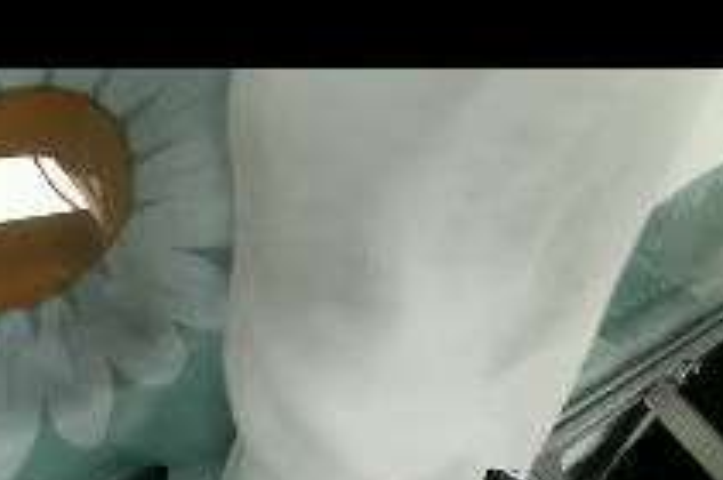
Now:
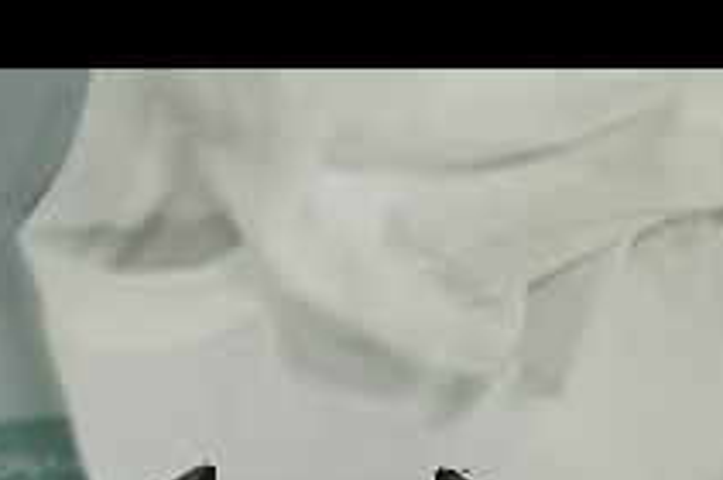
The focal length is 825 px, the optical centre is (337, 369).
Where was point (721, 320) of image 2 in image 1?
out of view
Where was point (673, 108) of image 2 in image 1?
out of view
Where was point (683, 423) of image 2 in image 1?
out of view
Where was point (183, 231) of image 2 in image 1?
out of view
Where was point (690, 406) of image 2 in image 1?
out of view
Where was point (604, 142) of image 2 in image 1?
out of view
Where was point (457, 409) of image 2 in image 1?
out of view
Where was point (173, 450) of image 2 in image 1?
out of view
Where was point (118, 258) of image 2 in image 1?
out of view
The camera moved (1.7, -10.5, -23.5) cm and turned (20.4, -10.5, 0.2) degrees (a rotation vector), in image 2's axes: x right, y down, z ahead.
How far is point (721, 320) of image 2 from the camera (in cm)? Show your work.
In image 1: out of view, so can't triangulate
Estimated depth ~ 47.7 cm
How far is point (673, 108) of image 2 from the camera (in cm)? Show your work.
In image 1: out of view, so can't triangulate
Estimated depth ~ 37.2 cm
